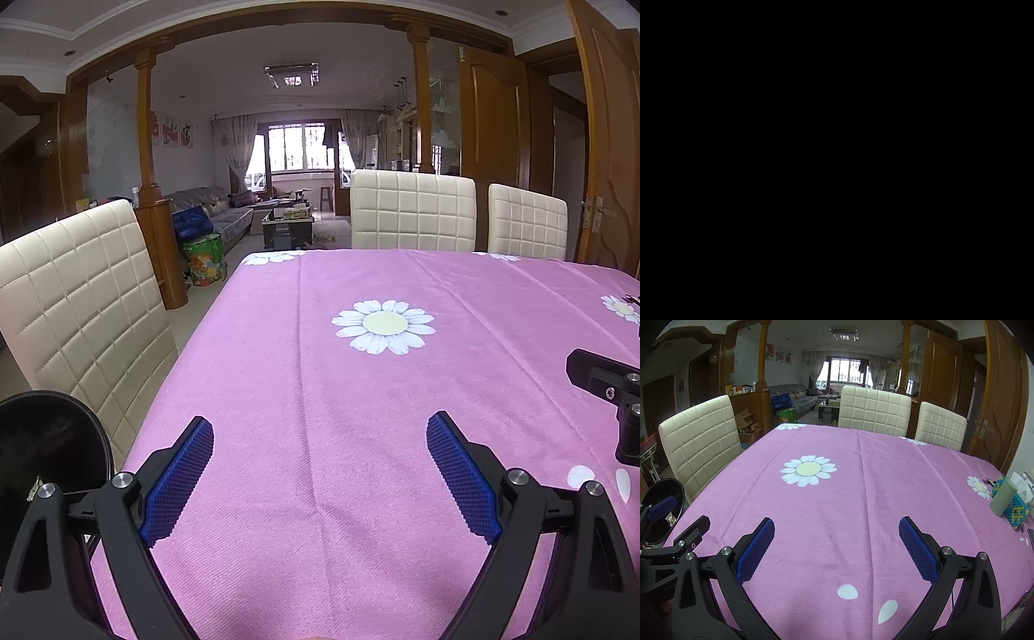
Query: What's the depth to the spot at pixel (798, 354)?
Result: 3.95 meters
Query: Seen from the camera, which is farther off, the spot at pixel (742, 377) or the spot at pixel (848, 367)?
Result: The spot at pixel (848, 367)
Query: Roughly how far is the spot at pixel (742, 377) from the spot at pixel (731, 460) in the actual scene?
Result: 2.47 meters
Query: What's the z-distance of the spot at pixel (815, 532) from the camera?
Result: 0.23 meters
